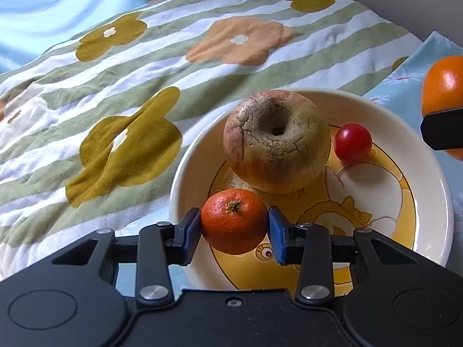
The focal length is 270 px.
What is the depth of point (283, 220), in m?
0.120
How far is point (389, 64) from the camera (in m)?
0.537
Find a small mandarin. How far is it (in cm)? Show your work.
Location: (234, 220)
Opposite edges: (231, 188), (238, 254)
Span in pixels = sqrt((238 - 231)**2 + (254 - 188)**2) = 66 px
Actual span ~ 3.5 cm
Distance = focal length * actual span / span in pixels = 270 * 3.5 / 66 = 14.3 cm
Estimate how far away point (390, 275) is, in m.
0.063
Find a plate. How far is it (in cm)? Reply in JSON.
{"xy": [433, 176], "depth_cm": 16.3}
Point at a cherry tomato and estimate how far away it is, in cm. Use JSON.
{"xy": [353, 142], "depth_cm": 19.4}
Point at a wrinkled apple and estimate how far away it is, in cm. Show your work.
Location: (276, 140)
Opposite edges: (223, 142), (330, 142)
Span in pixels = 330 - 223 = 107 px
Actual span ~ 6.9 cm
Distance = focal length * actual span / span in pixels = 270 * 6.9 / 107 = 17.4 cm
